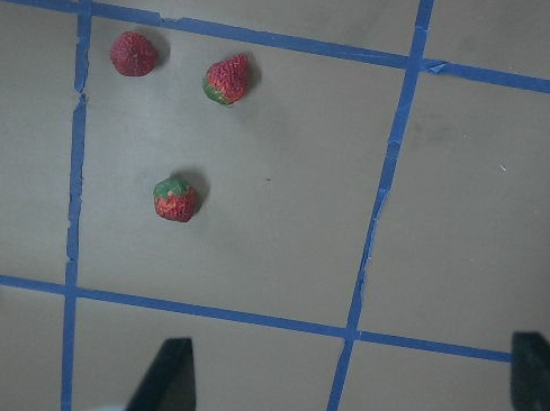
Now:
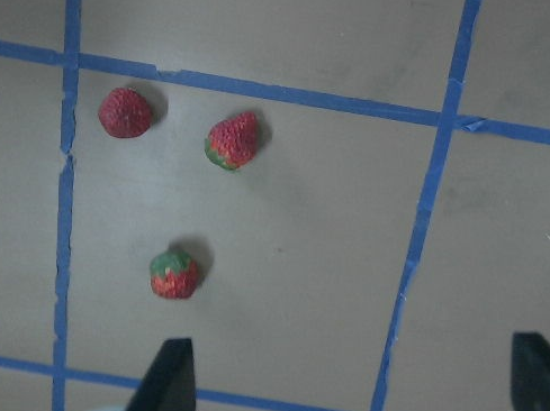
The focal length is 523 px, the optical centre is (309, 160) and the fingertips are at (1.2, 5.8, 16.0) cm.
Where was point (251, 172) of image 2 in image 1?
[243, 108]
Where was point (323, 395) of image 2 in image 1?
[305, 310]
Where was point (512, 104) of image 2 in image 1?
[470, 50]
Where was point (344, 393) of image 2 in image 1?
[324, 308]
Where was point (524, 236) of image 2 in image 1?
[481, 166]
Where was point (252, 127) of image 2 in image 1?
[244, 67]
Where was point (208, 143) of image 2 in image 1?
[206, 80]
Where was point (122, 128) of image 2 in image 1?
[131, 65]
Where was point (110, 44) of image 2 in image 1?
out of view
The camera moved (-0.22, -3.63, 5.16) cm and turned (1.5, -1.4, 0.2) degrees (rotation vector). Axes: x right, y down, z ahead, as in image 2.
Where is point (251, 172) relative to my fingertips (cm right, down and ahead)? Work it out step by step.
In image 1: (243, 108)
Lens distortion: small
Without the rotation = (243, 108) rotated by (-1.5, 1.4, -0.2) degrees = (256, 122)
Shift in y = 122 - 172 = -50 px
Pixels from centre = 122 - 160 = -38 px
Depth = (focal length * move down - pixels from centre * move ahead) / shift = (523 * (-3.63) - (-38) * 5.16) / (-50) = (-1898.49 - (-196.08)) / (-50) = -1702.41 / (-50) = 34.0 cm
Right of the camera = (x - centre x) * depth / focal length = (251 - 309) * 34.0 / 523 = -3.8 cm
Down from the camera = (y - centre y) * depth / focal length = (172 - 160) * 34.0 / 523 = 0.8 cm
Offset = (right, down, depth) - fingertips = (-3.8, 0.8, 34.0) - (1.2, 5.8, 16.0) = (-5.0, -5.0, 18.0) cm
Between the fingers? no
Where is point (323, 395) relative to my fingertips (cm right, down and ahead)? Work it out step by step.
In image 1: (305, 310)
Lens distortion: small
Without the rotation = (305, 310) rotated by (-1.5, 1.4, -0.2) degrees = (318, 325)
Shift in y = 325 - 395 = -70 px
Pixels from centre = 325 - 160 = 165 px
Depth = (focal length * move down - pixels from centre * move ahead) / shift = (523 * (-3.63) - 165 * 5.16) / (-70) = (-1898.49 - 851.4) / (-70) = -2749.89 / (-70) = 39.3 cm
Right of the camera ≈ 1.0 cm
Down from the camera ≈ 17.8 cm
Offset = (right, down, depth) - fingertips = (1.0, 17.8, 39.3) - (1.2, 5.8, 16.0) = (-0.2, 12.0, 23.3) cm
Between the fingers? no
